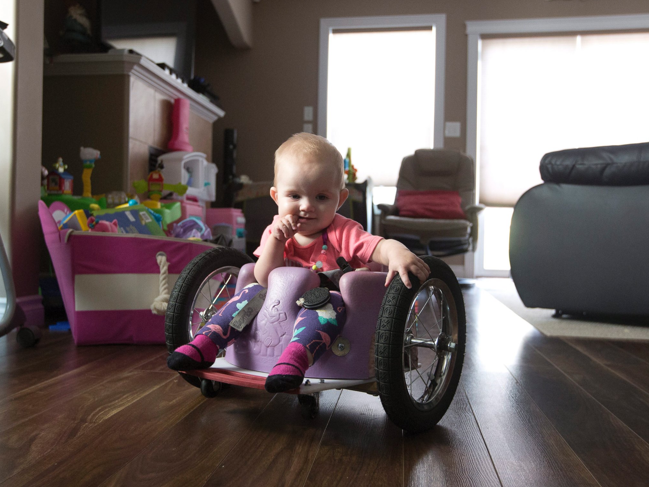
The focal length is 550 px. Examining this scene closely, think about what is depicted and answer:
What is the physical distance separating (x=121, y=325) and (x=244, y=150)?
3.56 metres

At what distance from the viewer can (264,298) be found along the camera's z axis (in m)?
1.08

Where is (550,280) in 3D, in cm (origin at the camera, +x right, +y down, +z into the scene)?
(92, 15, 231)

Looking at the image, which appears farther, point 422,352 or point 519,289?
point 519,289

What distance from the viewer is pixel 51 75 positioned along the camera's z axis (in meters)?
2.90

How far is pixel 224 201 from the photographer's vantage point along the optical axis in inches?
171

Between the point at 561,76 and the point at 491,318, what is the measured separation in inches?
129

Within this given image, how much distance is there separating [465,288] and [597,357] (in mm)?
2261

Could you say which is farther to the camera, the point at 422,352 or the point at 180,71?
the point at 180,71

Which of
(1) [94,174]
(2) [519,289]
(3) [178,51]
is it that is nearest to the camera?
(2) [519,289]

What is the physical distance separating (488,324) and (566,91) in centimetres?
341

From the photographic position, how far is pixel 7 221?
175 centimetres

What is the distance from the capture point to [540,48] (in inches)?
192

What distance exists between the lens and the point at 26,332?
1532 mm

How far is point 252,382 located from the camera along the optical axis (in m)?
0.92

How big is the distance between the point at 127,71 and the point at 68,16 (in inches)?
18.7

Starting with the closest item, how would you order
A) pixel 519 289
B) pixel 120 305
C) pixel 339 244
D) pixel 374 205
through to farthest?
pixel 339 244 < pixel 120 305 < pixel 519 289 < pixel 374 205

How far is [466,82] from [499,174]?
33.6 inches

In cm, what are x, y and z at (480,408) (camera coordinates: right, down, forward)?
(31, 33, 115)

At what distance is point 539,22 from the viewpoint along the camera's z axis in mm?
4814

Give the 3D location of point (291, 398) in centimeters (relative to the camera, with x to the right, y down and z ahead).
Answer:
(-7, 33, 117)

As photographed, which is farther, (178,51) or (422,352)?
(178,51)

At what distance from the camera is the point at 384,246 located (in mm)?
1020
